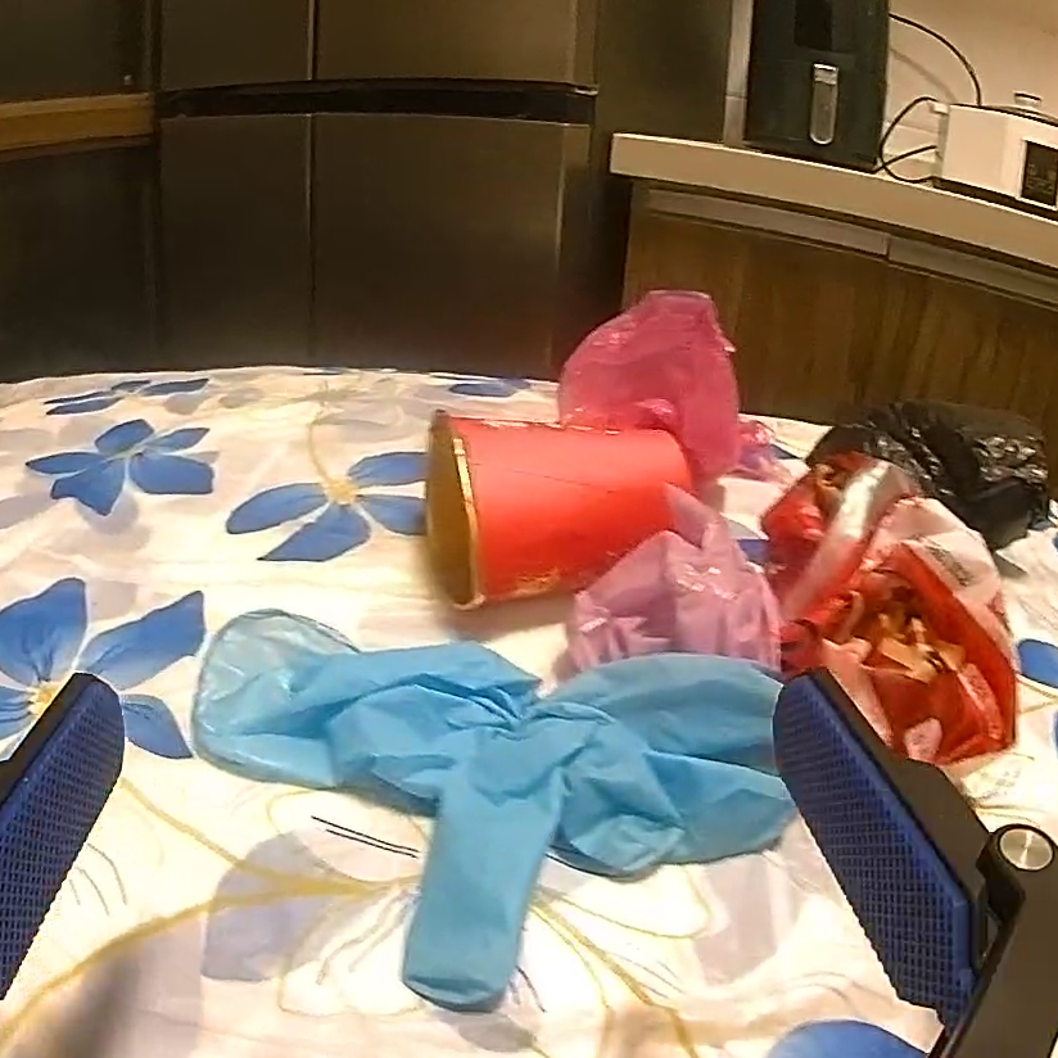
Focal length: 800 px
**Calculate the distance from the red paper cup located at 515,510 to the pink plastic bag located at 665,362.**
13.8 centimeters

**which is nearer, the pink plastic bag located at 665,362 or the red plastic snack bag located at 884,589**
The red plastic snack bag

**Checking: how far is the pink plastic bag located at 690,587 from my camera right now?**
20.2 centimeters

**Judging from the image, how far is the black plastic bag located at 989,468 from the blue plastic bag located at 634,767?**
20.9 centimeters

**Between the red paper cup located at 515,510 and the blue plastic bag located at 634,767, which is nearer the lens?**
The blue plastic bag

